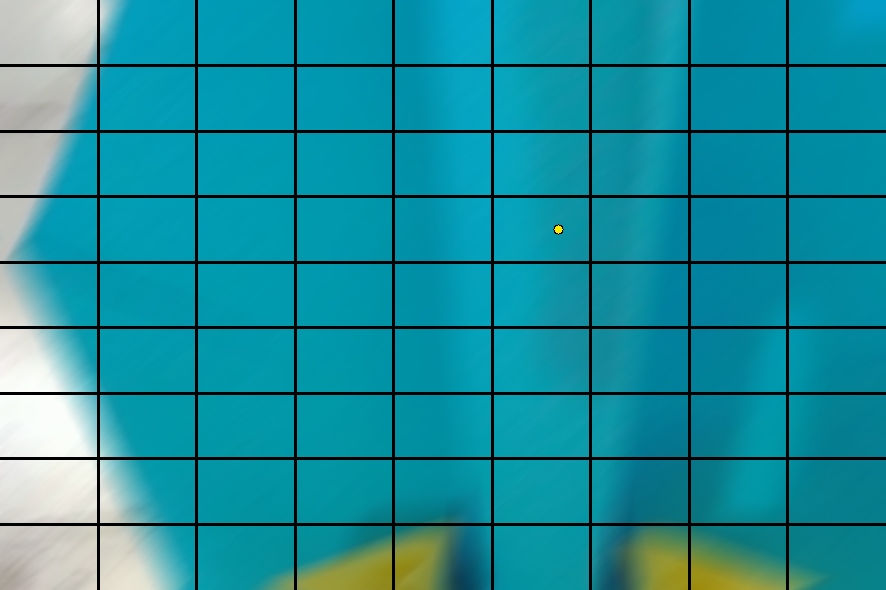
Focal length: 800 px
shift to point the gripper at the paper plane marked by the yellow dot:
0 centimetres to the right, then 5 centimetres up.
